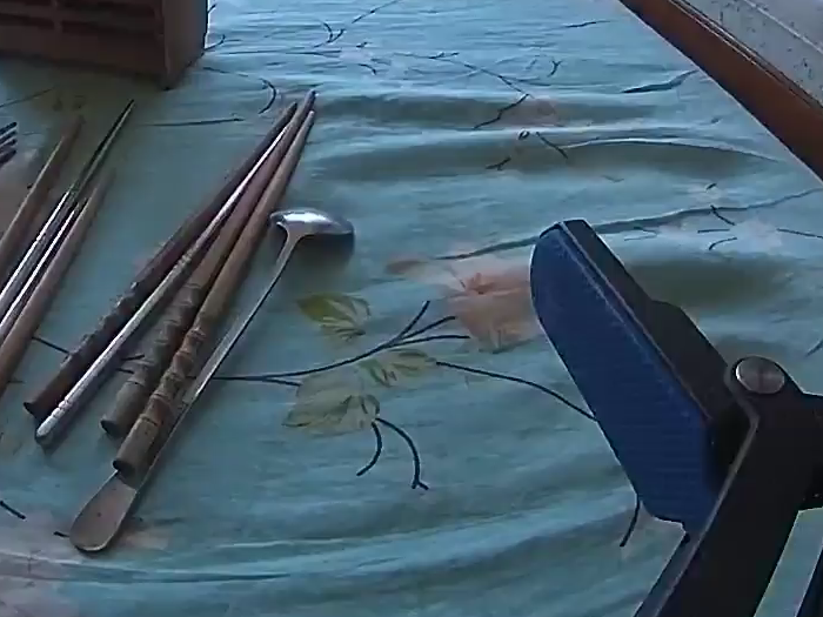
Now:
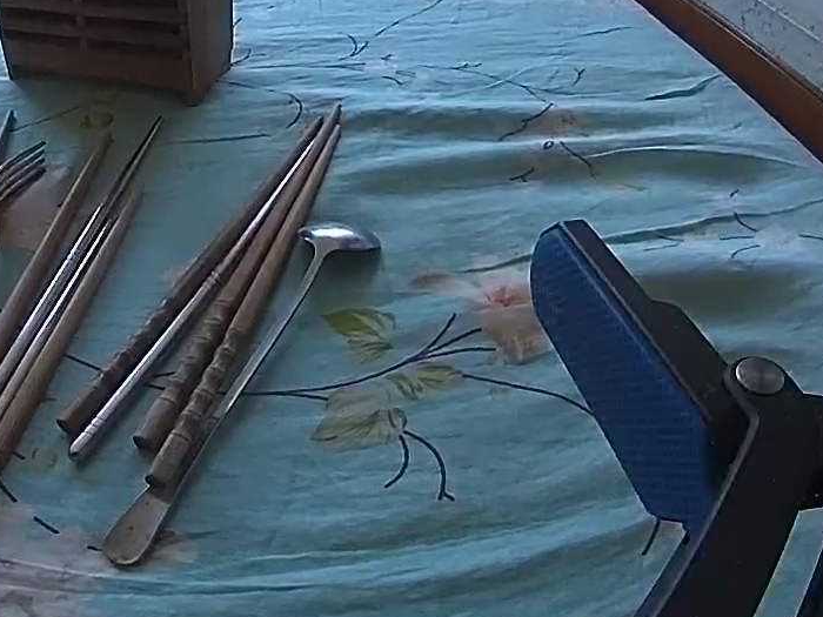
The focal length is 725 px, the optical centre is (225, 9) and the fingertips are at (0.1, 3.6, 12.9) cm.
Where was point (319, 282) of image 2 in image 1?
[292, 267]
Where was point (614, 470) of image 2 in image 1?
[599, 463]
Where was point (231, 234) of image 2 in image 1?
[202, 217]
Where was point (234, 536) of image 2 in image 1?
[205, 523]
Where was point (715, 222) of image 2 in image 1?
[692, 214]
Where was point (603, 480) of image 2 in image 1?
[585, 470]
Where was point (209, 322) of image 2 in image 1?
[180, 306]
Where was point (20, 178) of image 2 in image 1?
out of view
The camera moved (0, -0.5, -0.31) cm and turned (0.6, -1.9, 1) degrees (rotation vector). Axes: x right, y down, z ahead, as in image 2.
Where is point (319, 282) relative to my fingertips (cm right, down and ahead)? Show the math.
Same point in image 1: (292, 267)
Lens distortion: small
Without the rotation = (292, 267) rotated by (-0.6, 1.9, -1) degrees = (321, 275)
Parallax in y = 275 - 282 = -7 px, too small to triangulate
Depth by eye ≈ 26.1 cm
Right of the camera ≈ 3.6 cm
Down from the camera ≈ 10.4 cm
Offset = (right, down, depth) - fingertips = (3.6, 10.4, 26.1) - (0.1, 3.6, 12.9) = (3.5, 6.8, 13.2) cm
If I closed now, would that point be between the fingertips? no
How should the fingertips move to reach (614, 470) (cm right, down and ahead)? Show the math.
Same point in image 1: (599, 463)
Lens distortion: too large to triangulate
Depth by eye ≈ 15.8 cm
Right of the camera ≈ 11.5 cm
Down from the camera ≈ 13.6 cm
Offset = (right, down, depth) - fingertips = (11.5, 13.6, 15.8) - (0.1, 3.6, 12.9) = (11.4, 10.0, 2.9) cm
If I closed now, would that point be between the fingertips? no
